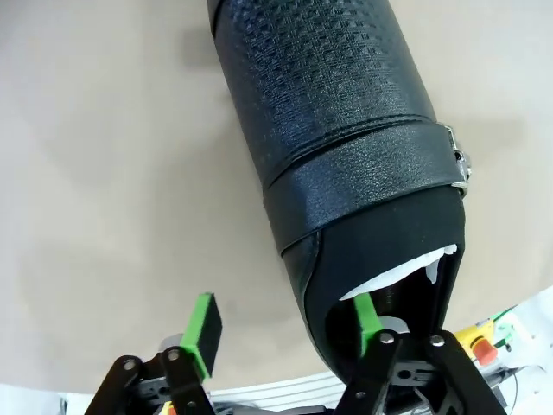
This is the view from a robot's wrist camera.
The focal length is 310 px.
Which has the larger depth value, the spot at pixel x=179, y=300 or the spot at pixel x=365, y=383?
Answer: spot at pixel x=179, y=300
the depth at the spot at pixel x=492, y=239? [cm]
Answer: 22.1
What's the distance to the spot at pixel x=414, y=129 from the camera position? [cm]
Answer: 8.8
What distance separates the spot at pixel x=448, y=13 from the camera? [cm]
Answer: 14.3
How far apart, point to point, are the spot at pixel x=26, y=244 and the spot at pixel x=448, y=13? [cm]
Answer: 31.7
